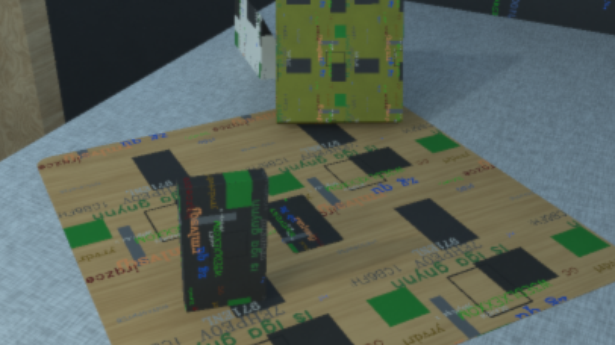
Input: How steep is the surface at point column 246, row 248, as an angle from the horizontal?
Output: roughly 90 degrees
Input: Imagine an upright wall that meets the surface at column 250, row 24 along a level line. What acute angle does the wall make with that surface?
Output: roughly 0 degrees
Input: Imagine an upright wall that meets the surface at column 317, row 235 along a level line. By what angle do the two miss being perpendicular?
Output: roughly 0 degrees
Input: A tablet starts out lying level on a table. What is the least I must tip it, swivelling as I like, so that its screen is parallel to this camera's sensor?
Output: roughly 58 degrees
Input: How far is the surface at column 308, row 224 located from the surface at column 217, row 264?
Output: roughly 6 inches
